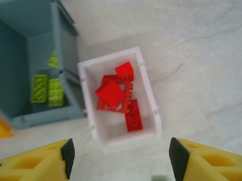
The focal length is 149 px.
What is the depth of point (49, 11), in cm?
31.1
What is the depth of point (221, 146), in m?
0.300
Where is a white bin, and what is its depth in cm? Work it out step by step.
Position in the image: (149, 90)
Edges: (87, 110), (153, 92)
Size in pixels = √((153 − 87)² + (110 − 92)²) = 68 px
Real size ≈ 11.9 cm
Distance = focal length × real size ÷ size in pixels = 149 × 11.9 ÷ 68 = 26.1 cm
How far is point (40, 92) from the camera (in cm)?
33.7
